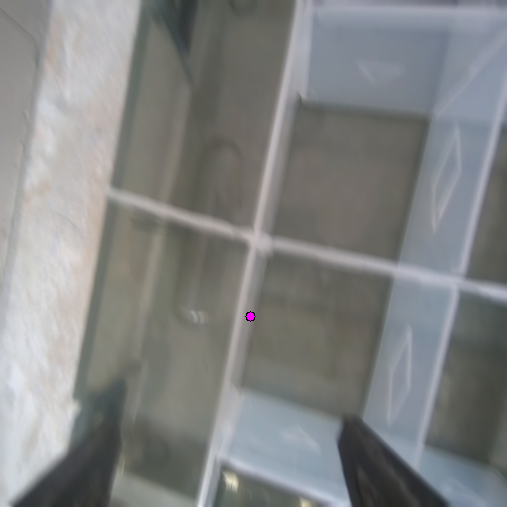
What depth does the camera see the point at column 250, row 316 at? 15.6 centimetres
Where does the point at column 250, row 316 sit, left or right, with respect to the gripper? right
